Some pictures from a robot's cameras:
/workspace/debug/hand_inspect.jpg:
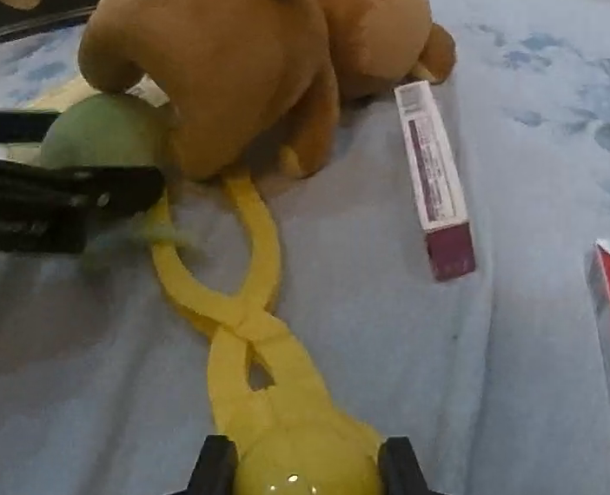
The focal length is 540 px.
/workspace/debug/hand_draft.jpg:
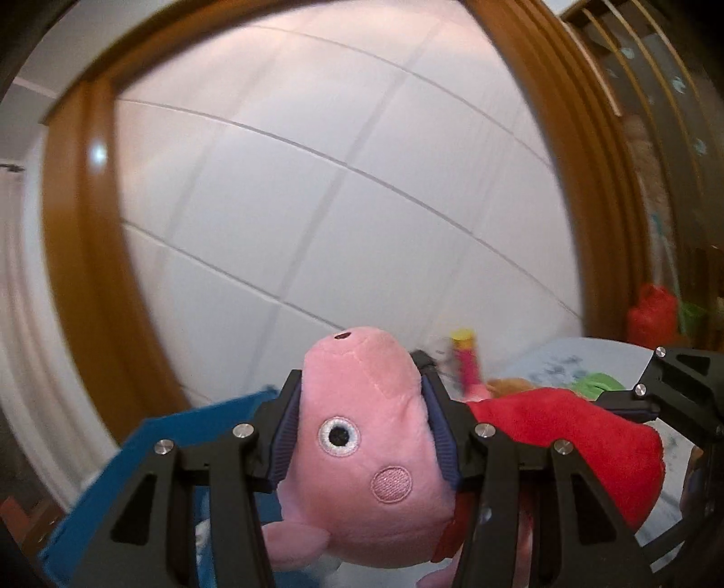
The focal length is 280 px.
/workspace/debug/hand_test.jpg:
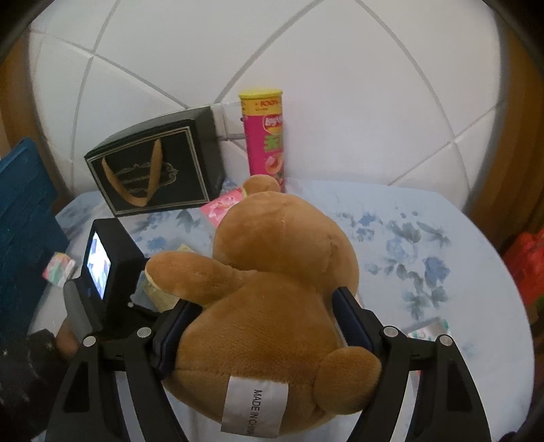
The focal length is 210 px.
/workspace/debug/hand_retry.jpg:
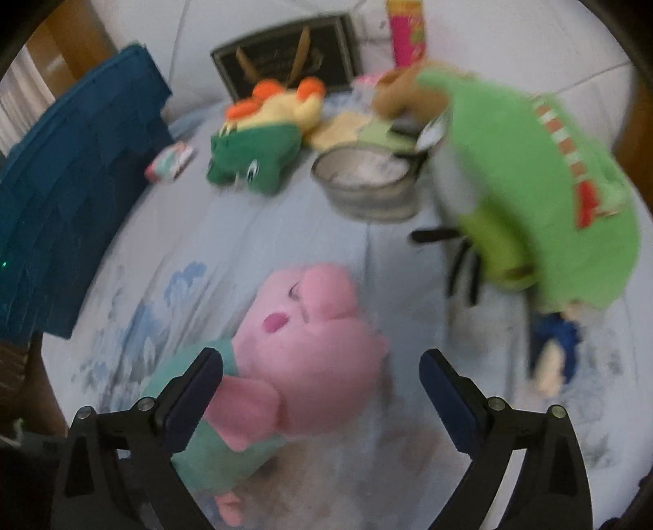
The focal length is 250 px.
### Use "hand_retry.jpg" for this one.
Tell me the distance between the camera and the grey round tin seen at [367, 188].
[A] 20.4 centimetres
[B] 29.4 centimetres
[A] 20.4 centimetres

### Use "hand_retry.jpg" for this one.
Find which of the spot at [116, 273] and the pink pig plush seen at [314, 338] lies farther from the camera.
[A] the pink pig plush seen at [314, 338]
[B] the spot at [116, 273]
[B] the spot at [116, 273]

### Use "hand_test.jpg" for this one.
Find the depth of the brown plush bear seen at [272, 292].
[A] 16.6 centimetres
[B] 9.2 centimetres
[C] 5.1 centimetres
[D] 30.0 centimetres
[B] 9.2 centimetres

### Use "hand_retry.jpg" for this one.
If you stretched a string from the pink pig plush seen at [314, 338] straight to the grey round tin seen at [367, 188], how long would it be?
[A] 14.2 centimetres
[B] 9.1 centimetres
[A] 14.2 centimetres

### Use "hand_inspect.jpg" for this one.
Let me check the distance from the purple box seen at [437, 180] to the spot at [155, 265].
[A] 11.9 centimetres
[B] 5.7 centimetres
[A] 11.9 centimetres

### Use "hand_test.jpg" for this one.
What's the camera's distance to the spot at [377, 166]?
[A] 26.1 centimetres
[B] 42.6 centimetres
[B] 42.6 centimetres

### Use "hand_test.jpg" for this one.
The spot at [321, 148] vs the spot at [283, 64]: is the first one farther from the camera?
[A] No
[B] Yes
[B] Yes

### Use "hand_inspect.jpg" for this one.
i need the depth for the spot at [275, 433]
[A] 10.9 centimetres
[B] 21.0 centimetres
[A] 10.9 centimetres

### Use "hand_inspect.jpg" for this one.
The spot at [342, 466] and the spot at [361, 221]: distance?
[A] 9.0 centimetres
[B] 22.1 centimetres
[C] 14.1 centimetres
[C] 14.1 centimetres

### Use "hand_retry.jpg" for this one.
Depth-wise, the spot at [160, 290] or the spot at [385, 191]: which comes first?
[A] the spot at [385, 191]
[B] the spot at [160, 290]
[A] the spot at [385, 191]

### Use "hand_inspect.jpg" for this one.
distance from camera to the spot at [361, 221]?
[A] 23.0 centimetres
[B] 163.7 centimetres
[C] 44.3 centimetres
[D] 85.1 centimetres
[A] 23.0 centimetres

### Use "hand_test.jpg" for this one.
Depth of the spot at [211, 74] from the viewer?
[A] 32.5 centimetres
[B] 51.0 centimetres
[A] 32.5 centimetres

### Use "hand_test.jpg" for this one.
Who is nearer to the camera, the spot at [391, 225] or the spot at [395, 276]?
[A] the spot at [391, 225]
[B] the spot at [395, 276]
[B] the spot at [395, 276]

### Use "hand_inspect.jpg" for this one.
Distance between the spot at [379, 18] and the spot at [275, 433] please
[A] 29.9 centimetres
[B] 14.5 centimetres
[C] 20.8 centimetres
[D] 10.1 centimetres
[C] 20.8 centimetres

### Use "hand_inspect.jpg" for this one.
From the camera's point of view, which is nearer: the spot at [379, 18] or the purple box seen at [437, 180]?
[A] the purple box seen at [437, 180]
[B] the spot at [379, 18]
[A] the purple box seen at [437, 180]

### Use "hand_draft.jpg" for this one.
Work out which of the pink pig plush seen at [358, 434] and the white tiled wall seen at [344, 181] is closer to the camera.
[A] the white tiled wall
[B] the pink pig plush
[B] the pink pig plush

